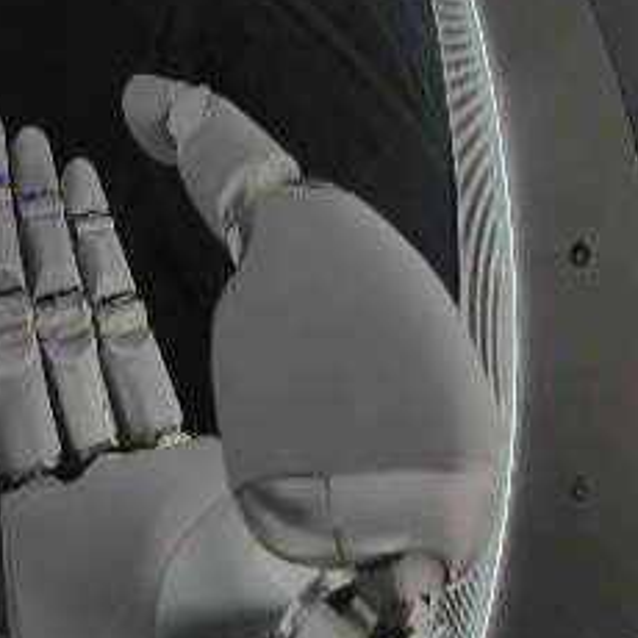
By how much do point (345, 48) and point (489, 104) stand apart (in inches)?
31.73

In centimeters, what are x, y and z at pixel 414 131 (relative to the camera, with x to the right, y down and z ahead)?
(37.7, -52.5, 130.9)

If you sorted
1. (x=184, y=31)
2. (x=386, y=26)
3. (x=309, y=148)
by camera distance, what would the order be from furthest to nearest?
(x=386, y=26), (x=309, y=148), (x=184, y=31)

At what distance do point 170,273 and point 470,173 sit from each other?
1.375 meters

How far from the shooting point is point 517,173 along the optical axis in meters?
1.411

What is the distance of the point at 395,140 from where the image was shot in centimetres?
119.7

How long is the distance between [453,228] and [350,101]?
67.2 centimetres

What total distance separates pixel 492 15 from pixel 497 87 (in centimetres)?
30.5

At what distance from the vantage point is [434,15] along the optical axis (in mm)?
1634

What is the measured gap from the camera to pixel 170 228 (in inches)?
22.93

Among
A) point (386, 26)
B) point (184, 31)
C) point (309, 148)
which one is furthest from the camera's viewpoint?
point (386, 26)

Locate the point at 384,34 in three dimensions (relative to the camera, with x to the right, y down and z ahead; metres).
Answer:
(0.292, -0.806, 1.222)

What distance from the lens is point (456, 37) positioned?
1.572 meters

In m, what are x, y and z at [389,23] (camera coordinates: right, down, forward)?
(0.332, -0.875, 1.266)

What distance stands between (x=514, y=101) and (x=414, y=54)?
1.505ft

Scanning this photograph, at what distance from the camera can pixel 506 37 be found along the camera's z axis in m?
1.420

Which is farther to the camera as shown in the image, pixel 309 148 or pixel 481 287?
pixel 481 287

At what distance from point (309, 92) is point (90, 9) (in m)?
0.575

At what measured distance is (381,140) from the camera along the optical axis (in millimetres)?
1134

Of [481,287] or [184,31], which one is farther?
[481,287]

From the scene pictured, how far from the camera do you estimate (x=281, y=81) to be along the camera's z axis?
826 mm

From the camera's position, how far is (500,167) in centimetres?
145.5
